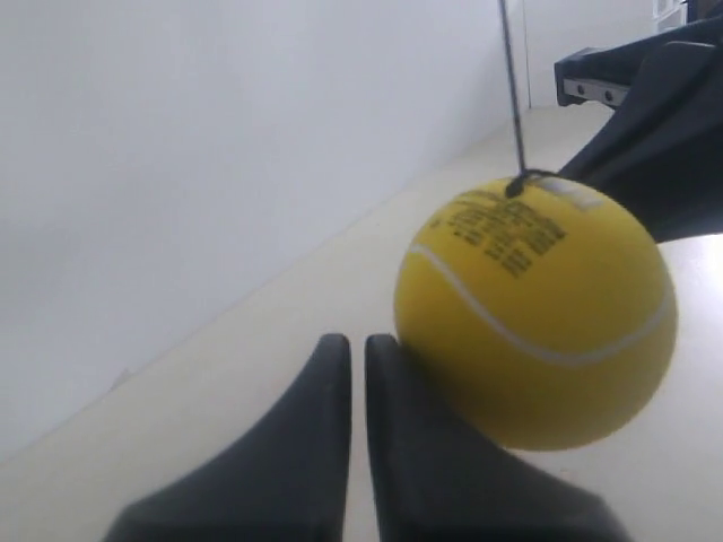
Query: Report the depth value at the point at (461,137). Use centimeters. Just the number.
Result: 87
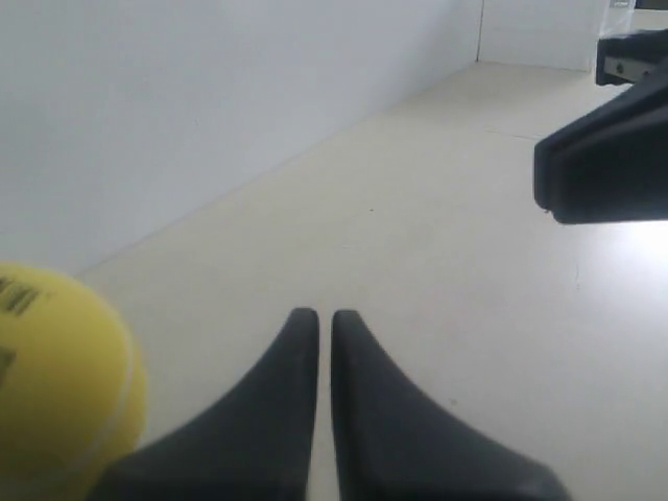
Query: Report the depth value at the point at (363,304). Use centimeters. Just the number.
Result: 43
